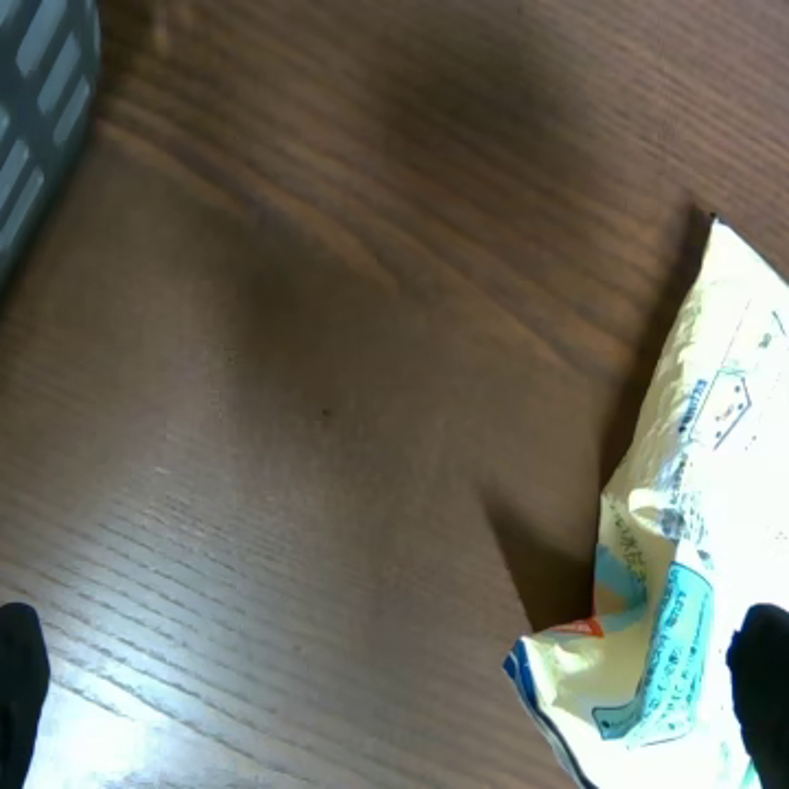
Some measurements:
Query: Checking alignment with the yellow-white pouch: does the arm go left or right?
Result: right
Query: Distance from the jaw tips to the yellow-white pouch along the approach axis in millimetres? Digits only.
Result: 141
